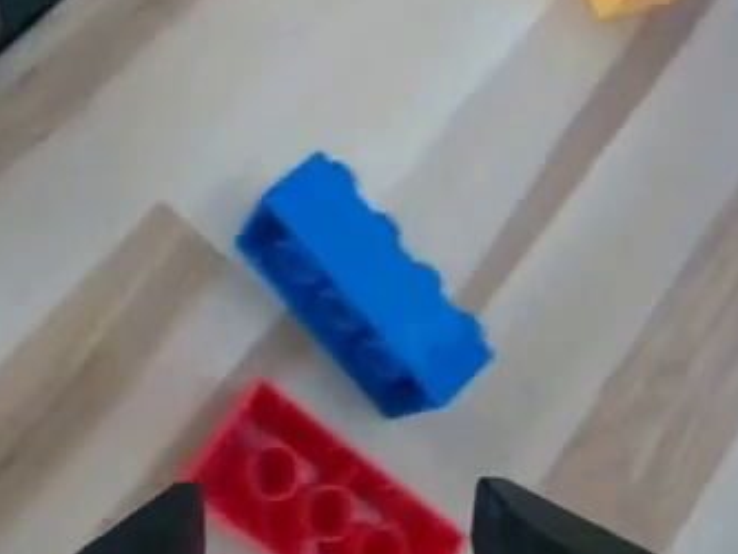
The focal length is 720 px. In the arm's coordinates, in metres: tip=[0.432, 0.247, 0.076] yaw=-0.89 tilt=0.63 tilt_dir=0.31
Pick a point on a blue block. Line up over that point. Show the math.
Blue block: pixel (362, 284)
Spot straight below the gripper: (255, 521)
Offset right in the picture ≈ 0.021 m
Offset up in the picture ≈ 0.053 m
Picture right, in the arm's axes = (cos(yaw), sin(yaw)) = (cos(-0.89), sin(-0.89)) = (0.629, -0.777)
Picture up, in the arm's axes = (-sin(yaw), cos(yaw)) = (0.777, 0.629)
Move = offset right · picture right + offset up · picture up = 0.021 · (0.629, -0.777) + 0.053 · (0.777, 0.629) = (0.054, 0.017) m
New position = tip + move = (0.432, 0.247) + (0.054, 0.017) = (0.486, 0.264) m
Length of the move = √(0.054² + 0.017²) = 0.057 m
Lined up to begin with (within 0.02 m)? 0.057 ≥ 0.02, so no
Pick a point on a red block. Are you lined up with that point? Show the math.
Red block: pixel (326, 515)
Spot straight below the gripper: (255, 521)
Offset right in the picture ≈ 0.017 m
Offset up in the picture ≈ 0.002 m
Picture right, in the arm's axes = (cos(yaw), sin(yaw)) = (cos(-0.89), sin(-0.89)) = (0.629, -0.777)
Picture up, in the arm's axes = (-sin(yaw), cos(yaw)) = (0.777, 0.629)
Move = offset right · picture right + offset up · picture up = 0.017 · (0.629, -0.777) + 0.002 · (0.777, 0.629) = (0.012, -0.012) m
New position = tip + move = (0.432, 0.247) + (0.012, -0.012) = (0.444, 0.235) m
Length of the move = √(0.012² + (-0.012)²) = 0.017 m
Lined up (within 0.02 m)? 0.017 < 0.02, so yes
